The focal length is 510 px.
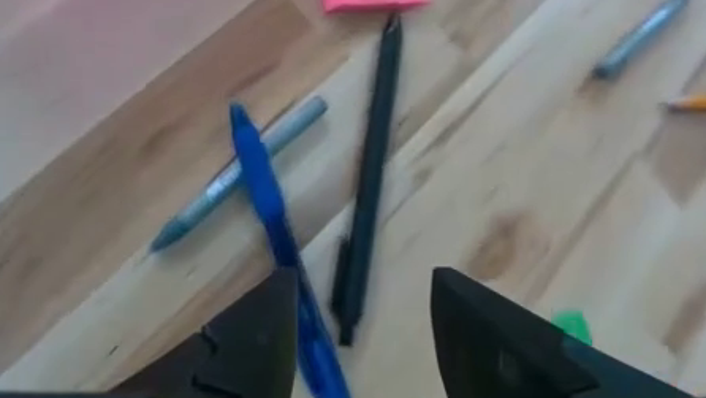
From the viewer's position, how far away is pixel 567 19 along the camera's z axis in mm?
269

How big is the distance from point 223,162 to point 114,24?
67 mm

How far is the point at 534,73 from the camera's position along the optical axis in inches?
10.15

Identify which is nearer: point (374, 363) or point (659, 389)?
point (659, 389)

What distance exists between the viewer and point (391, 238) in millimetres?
220

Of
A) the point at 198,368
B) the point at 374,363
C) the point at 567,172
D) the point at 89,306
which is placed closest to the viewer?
the point at 198,368

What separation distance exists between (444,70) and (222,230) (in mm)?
125

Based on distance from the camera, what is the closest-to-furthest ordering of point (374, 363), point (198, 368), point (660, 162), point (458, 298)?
point (198, 368) < point (458, 298) < point (374, 363) < point (660, 162)

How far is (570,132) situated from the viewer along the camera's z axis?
26.1 cm

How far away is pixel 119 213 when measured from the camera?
0.185 metres

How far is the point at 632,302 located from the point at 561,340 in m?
0.217

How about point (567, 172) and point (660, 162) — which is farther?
point (660, 162)

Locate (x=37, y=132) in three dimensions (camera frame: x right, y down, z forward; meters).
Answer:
(-0.114, -0.024, 0.179)

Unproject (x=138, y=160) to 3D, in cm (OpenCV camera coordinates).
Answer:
(-8.1, -1.4, 18.9)

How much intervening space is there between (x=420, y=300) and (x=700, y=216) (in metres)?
0.173

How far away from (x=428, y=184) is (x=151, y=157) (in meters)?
0.117

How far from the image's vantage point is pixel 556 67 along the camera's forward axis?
0.263 m

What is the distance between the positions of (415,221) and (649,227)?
13.3 centimetres

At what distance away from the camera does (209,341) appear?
0.070 metres

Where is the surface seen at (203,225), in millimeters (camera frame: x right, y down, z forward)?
(-58, 10, 194)

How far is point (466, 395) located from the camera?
0.087 meters

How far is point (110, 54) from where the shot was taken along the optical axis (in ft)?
0.626

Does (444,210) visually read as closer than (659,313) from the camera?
Yes
